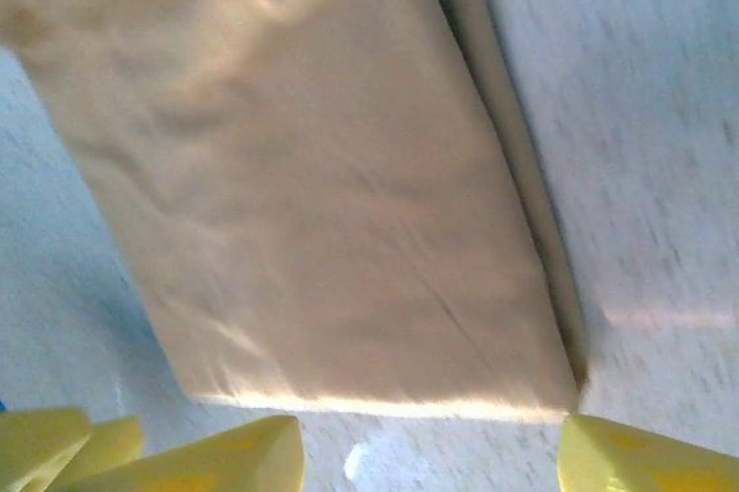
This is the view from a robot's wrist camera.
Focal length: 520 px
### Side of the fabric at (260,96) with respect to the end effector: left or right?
left

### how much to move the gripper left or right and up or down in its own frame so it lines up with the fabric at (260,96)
left: 5.7 cm, up: 4.2 cm

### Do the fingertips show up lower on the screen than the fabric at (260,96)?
yes

